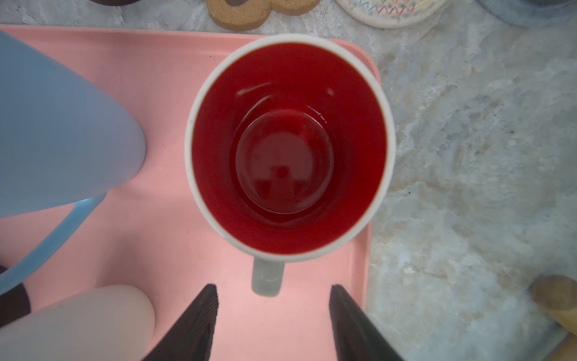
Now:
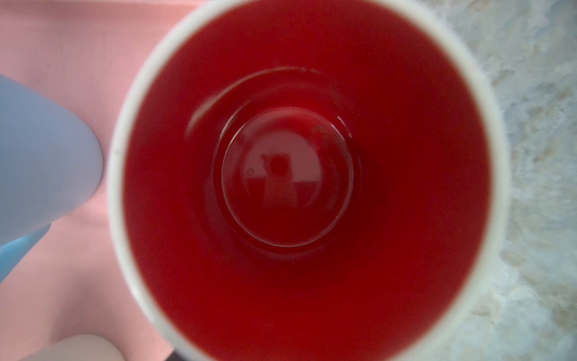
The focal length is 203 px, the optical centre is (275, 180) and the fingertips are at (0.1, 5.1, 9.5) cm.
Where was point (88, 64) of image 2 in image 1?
[139, 77]
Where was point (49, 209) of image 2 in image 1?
[111, 176]
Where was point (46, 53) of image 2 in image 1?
[109, 68]
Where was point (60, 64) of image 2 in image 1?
[119, 77]
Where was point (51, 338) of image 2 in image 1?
[96, 287]
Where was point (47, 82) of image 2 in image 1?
[108, 89]
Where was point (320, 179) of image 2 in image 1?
[308, 163]
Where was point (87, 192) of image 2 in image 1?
[133, 171]
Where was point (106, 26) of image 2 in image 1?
[154, 51]
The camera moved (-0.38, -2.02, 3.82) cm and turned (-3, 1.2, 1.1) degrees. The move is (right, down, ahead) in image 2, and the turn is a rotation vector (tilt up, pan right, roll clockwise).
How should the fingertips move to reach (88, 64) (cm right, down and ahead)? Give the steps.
Same point in image 1: (139, 77)
Lens distortion: small
Corrected for the turn = (139, 77) rotated by (3, -1.2, -1.1) degrees = (127, 64)
Parallax in x = 127 − 88 = 39 px
Pixels from centre = 127 − 275 = -148 px
Depth = (focal length × move right − pixels from centre × move ahead) ÷ parallax = (203 × (-0.38) − (-148) × 3.82) ÷ 39 = (-77.14 − (-565.36)) ÷ 39 = 488.22 ÷ 39 = 12.5 cm
Right of the camera ≈ -11.6 cm
Down from the camera ≈ -6.7 cm
From the fingertips = (right, down, depth) − fingertips = (-11.6, -6.7, 12.5) − (0.1, 5.1, 9.5) = (-11.7, -11.8, 3.0) cm
Between the fingers? no
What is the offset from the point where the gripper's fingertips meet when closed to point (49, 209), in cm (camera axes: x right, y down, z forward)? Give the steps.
Same point in image 1: (111, 176)
Lens distortion: small
Corrected for the turn = (111, 176) rotated by (3, -1.2, -1.1) degrees = (103, 168)
Parallax in x = 103 − 49 = 54 px
Pixels from centre = 103 − 275 = -172 px
Depth = (focal length × move right − pixels from centre × move ahead) ÷ parallax = (203 × (-0.38) − (-172) × 3.82) ÷ 54 = (-77.14 − (-657.04)) ÷ 54 = 579.9 ÷ 54 = 10.7 cm
Right of the camera ≈ -12.0 cm
Down from the camera ≈ 1.4 cm
From the fingertips = (right, down, depth) − fingertips = (-12.0, 1.4, 10.7) − (0.1, 5.1, 9.5) = (-12.1, -3.7, 1.2) cm
Between the fingers? no
